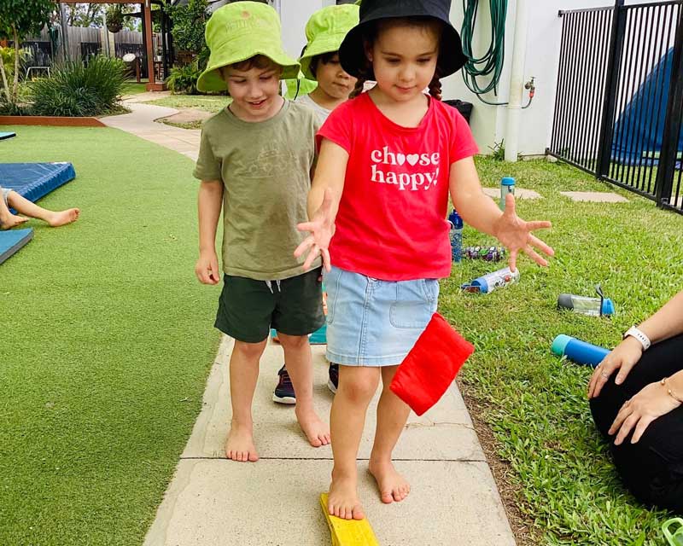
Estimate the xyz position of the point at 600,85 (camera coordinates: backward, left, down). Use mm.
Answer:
(-7363, -2801, -2025)

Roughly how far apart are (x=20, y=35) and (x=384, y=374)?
1275cm

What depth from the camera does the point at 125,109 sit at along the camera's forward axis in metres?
14.1

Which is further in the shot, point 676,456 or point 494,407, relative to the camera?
point 494,407

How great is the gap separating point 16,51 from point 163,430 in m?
11.7

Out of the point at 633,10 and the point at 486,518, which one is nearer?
the point at 486,518

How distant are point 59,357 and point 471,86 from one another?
278 inches

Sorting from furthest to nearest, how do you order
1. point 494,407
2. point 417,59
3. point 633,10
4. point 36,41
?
point 36,41 → point 633,10 → point 494,407 → point 417,59

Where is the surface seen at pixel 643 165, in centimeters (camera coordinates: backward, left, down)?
(-813, -360, -129)

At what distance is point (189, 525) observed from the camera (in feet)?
6.55

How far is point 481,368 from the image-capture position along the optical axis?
2.99 meters

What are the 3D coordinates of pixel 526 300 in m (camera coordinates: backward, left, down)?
(-3.76, -1.02, 0.15)

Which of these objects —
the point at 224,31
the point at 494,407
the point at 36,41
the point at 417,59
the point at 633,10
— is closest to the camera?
the point at 417,59

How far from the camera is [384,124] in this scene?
185 centimetres

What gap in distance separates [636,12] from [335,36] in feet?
17.6

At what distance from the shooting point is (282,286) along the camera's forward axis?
2.32 meters

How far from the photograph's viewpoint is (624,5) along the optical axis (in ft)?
23.4

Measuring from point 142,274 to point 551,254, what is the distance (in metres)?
3.13

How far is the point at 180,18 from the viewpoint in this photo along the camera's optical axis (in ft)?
64.2

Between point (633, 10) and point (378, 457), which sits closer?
point (378, 457)

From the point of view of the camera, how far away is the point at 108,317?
3.52 meters

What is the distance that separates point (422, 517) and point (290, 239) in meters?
0.97

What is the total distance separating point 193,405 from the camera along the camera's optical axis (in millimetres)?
2688
